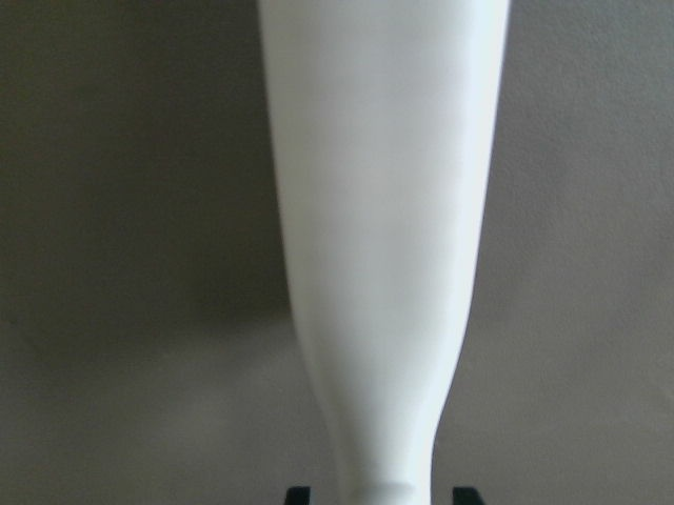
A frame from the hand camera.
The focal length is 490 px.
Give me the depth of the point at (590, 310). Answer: about 17.0 centimeters
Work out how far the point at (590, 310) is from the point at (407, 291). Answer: about 8.6 centimeters
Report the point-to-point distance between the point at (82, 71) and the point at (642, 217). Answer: about 17.3 centimeters
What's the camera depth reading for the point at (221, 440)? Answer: about 19.1 centimeters
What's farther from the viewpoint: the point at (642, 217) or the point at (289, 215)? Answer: the point at (642, 217)
